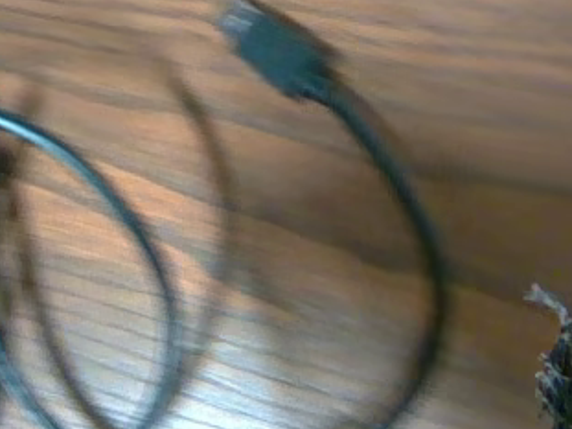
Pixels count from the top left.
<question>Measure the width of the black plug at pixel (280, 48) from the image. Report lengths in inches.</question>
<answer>0.7</answer>
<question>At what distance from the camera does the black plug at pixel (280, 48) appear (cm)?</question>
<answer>17.4</answer>
